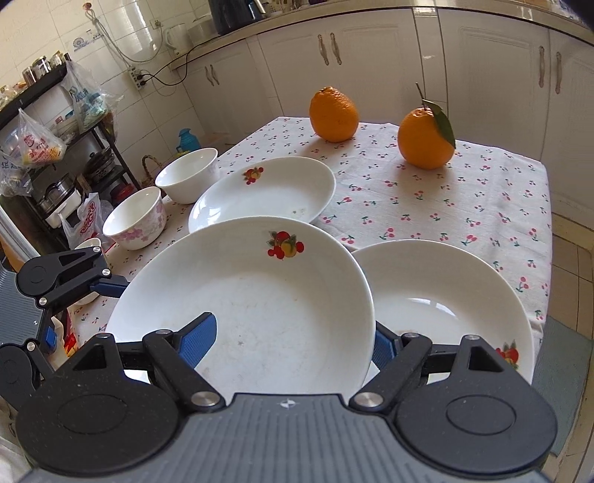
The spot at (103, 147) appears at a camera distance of 1.359 m.
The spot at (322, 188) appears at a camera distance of 0.318 m.
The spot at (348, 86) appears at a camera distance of 0.969 m.
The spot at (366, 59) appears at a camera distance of 0.823 m.
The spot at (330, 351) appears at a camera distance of 0.134 m.
